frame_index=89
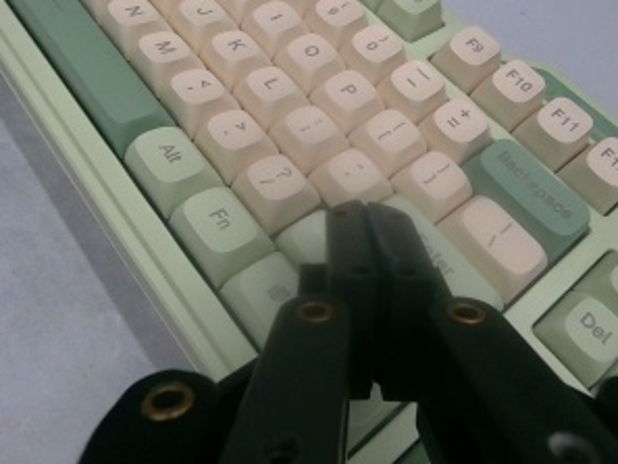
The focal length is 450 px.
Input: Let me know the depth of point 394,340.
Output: ~76 millimeters
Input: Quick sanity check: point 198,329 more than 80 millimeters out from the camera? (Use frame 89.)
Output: yes
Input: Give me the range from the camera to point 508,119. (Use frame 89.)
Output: ~139 millimeters
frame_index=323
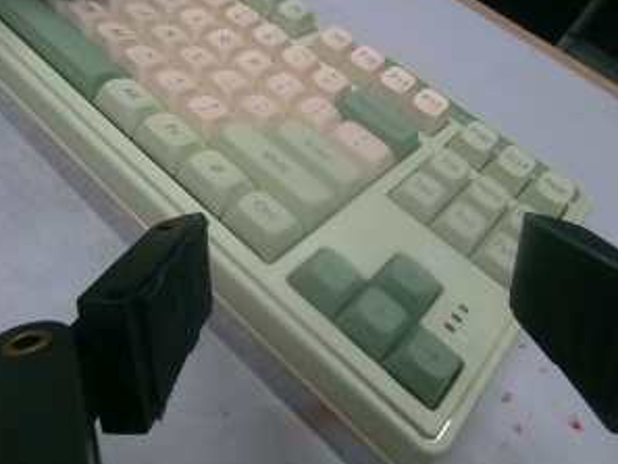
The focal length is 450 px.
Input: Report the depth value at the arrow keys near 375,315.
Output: ~134 millimeters
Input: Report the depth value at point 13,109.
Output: ~187 millimeters
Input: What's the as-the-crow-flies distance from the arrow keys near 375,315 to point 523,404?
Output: ~75 millimeters
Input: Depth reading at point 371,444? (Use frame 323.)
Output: ~131 millimeters
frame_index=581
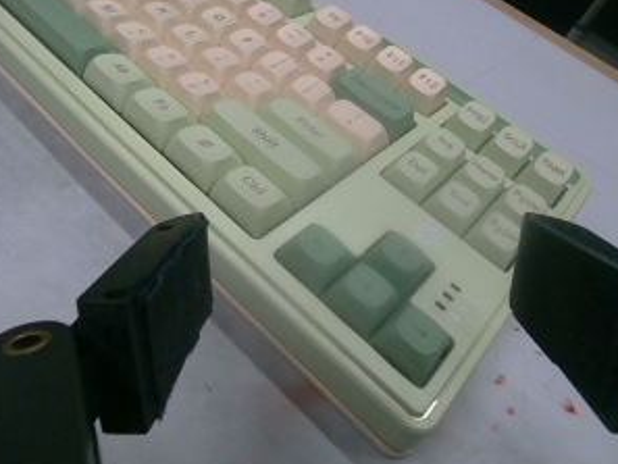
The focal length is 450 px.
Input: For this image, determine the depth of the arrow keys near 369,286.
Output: ~132 millimeters
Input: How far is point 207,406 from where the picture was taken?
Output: ~129 millimeters
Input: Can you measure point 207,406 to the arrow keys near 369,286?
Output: ~57 millimeters
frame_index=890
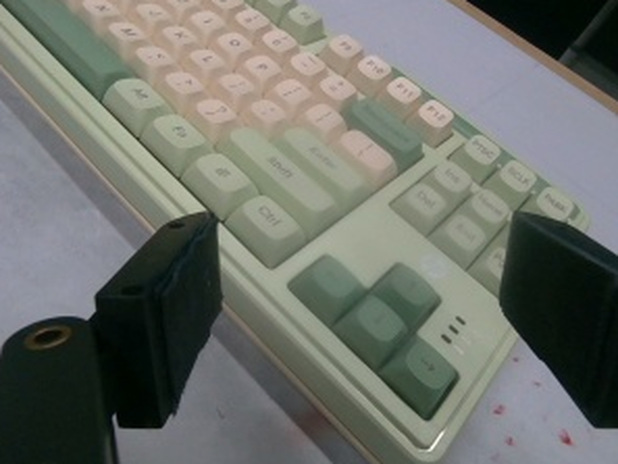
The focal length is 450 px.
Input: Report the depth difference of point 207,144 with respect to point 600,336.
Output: ~92 millimeters
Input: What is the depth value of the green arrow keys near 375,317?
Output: ~137 millimeters
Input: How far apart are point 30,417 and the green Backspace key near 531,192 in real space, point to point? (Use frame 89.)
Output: ~139 millimeters
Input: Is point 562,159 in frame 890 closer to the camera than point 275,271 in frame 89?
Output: no
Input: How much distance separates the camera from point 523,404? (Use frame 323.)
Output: ~161 millimeters
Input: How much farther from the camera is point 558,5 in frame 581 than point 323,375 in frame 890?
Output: 1272 millimeters
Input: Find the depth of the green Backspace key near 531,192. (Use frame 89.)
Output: ~122 millimeters
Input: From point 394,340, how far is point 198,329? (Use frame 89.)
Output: ~50 millimeters
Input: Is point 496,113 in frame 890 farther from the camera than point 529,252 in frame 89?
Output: yes
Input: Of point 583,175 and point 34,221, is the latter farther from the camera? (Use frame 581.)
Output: no
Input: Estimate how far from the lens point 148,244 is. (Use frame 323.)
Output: ~85 millimeters
